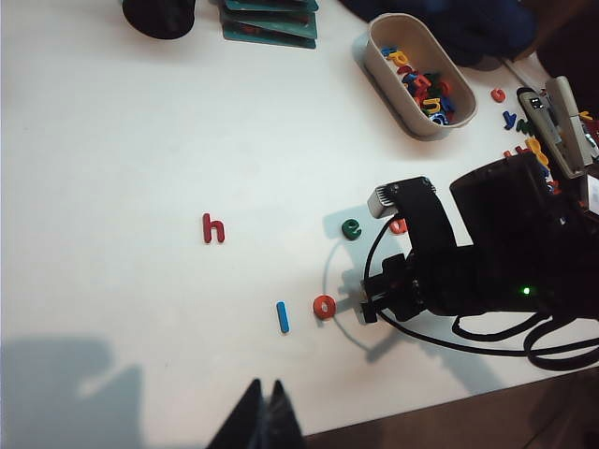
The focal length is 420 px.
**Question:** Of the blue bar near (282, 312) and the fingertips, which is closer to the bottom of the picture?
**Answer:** the fingertips

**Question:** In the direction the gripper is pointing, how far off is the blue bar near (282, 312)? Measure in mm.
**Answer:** 277

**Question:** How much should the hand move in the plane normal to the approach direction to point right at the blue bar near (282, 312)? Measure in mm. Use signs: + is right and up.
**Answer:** -20, -214

